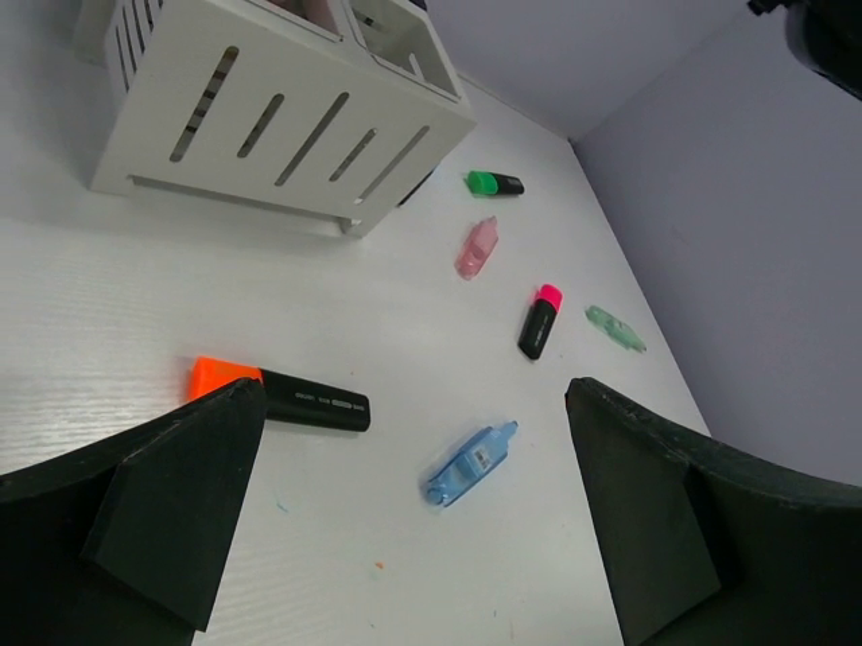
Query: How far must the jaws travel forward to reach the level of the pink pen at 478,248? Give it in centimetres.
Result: around 29.6 centimetres
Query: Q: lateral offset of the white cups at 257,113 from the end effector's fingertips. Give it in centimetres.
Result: 8.4 centimetres to the left
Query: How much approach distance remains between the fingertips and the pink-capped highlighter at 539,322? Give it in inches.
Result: around 9.6 inches
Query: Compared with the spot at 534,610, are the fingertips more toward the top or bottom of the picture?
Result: top
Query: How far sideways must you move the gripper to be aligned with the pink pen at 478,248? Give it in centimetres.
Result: 4.9 centimetres to the right
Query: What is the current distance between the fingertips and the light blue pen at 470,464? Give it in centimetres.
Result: around 22.3 centimetres
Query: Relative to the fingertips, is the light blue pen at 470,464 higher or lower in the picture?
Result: lower
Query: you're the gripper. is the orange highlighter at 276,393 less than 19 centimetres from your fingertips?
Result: yes
